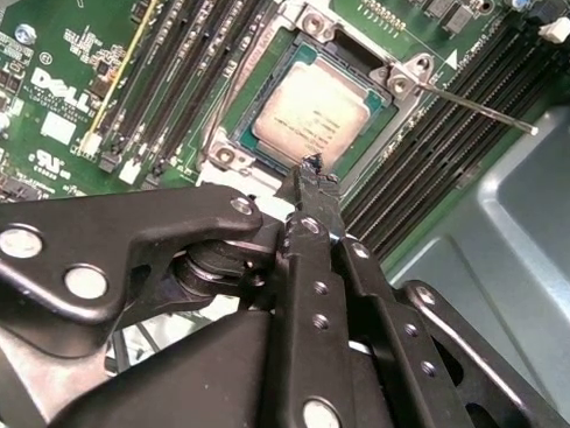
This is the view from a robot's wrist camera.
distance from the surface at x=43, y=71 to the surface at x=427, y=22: 16.6 cm
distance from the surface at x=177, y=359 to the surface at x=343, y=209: 17.8 cm
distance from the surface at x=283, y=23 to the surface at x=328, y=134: 5.1 cm
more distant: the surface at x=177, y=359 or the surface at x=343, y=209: The surface at x=343, y=209
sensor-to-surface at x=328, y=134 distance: 20.9 cm
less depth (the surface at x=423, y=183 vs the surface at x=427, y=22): The surface at x=427, y=22
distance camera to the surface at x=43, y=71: 19.8 cm
